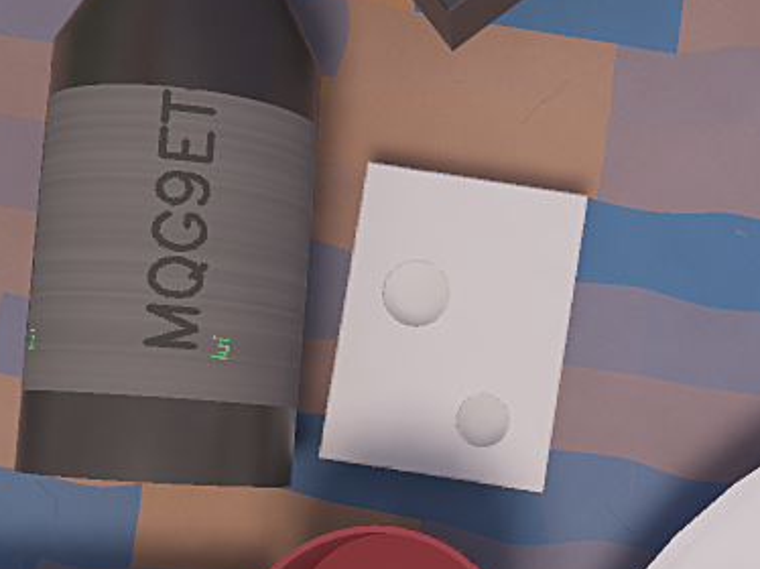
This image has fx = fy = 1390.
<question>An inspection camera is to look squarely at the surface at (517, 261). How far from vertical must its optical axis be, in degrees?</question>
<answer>0°</answer>
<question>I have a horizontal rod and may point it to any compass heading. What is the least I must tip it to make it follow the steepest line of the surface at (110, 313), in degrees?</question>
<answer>9°</answer>
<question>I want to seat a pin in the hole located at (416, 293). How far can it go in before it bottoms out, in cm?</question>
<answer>0.3 cm</answer>
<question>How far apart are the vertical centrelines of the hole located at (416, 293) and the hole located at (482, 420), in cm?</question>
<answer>2.9 cm</answer>
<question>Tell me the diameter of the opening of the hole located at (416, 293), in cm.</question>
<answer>1.4 cm</answer>
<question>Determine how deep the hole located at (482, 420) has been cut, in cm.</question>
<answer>0.3 cm</answer>
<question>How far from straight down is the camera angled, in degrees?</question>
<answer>8°</answer>
